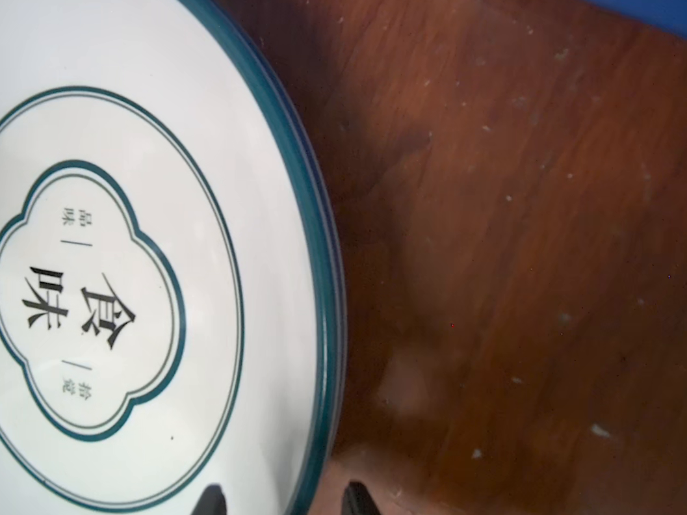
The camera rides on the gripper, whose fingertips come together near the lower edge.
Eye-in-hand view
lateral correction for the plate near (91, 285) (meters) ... left 0.062
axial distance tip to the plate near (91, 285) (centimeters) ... 6.4
